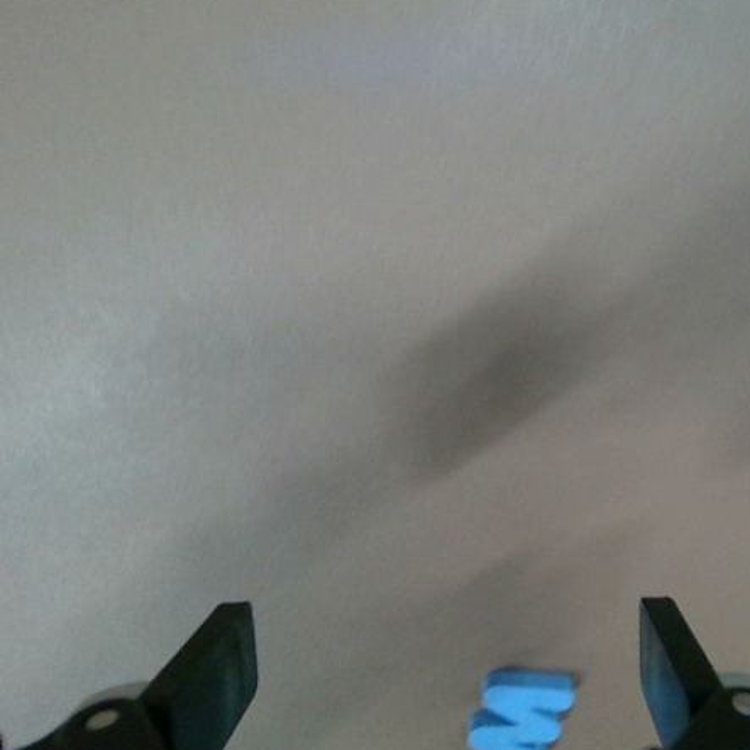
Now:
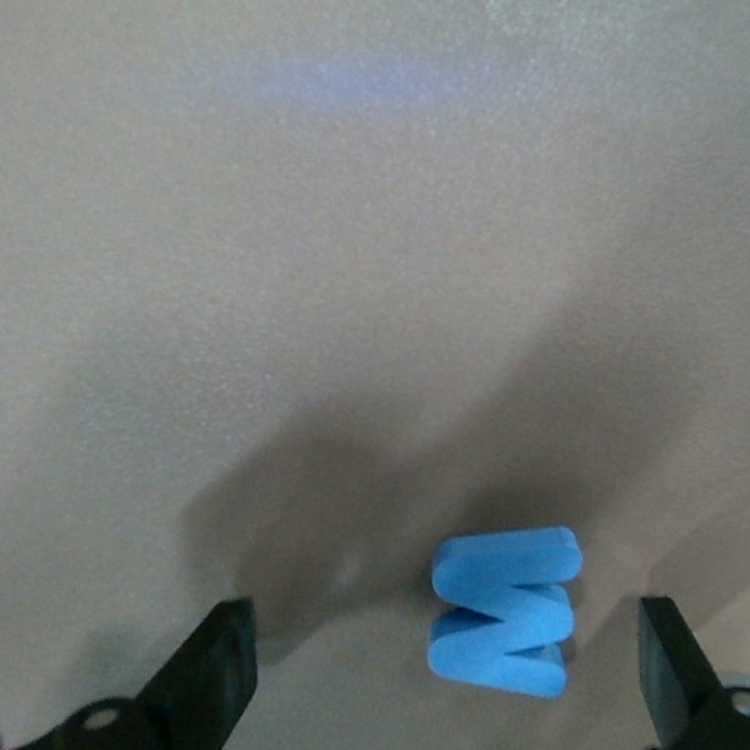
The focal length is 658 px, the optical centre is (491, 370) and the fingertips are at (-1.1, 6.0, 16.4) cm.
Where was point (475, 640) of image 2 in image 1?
[500, 732]
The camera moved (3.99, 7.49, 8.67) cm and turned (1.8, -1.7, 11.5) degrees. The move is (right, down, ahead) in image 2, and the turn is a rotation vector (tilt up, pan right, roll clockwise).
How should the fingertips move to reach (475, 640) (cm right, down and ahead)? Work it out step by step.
Same point in image 1: (500, 732)
Lens distortion: small
Corrected for the turn = (500, 732) rotated by (-1.8, 1.7, -11.5) degrees = (595, 749)
Parallax in x = 595 - 475 = 120 px
Pixels from centre = 595 - 491 = 104 px
Depth = (focal length · move right - pixels from centre · move ahead) / parallax = (658 · 3.99 - 104 · 8.67) / 120 = (2625.42 - 901.68) / 120 = 1723.74 / 120 = 14.4 cm
Right of the camera = (x - centre x) · depth / focal length = (475 - 491) · 14.4 / 658 = -0.4 cm
Down from the camera = (y - centre y) · depth / focal length = (640 - 370) · 14.4 / 658 = 5.9 cm
From the fingertips = (right, down, depth) - fingertips = (-0.4, 5.9, 14.4) - (-1.1, 6.0, 16.4) = (0.7, -0.1, -2.0) cm
Between the fingers? yes
